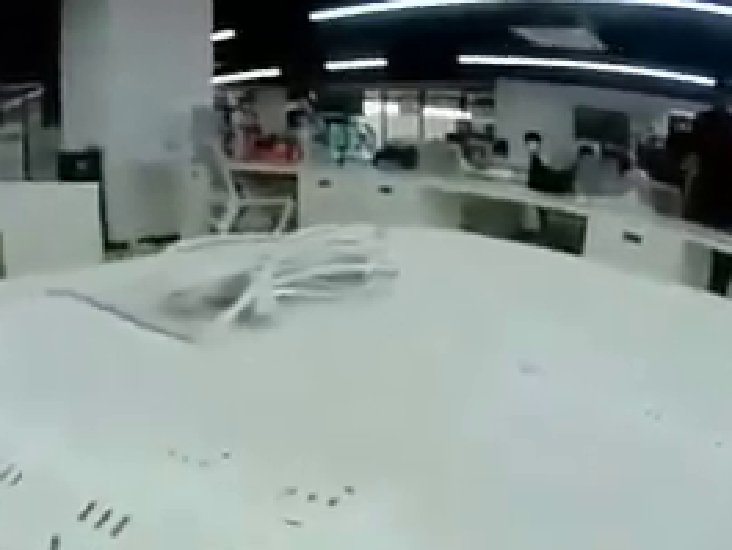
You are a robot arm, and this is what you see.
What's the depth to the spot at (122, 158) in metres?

That's 4.28 m.

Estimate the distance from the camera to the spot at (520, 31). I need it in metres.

Estimated at 5.14 m.

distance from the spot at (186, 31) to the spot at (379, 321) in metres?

Around 4.87 m.

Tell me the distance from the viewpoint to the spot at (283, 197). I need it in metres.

3.33 m, roughly.

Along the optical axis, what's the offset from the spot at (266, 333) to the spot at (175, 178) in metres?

The gap is 3.94 m.

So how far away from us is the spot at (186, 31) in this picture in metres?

That's 4.57 m.

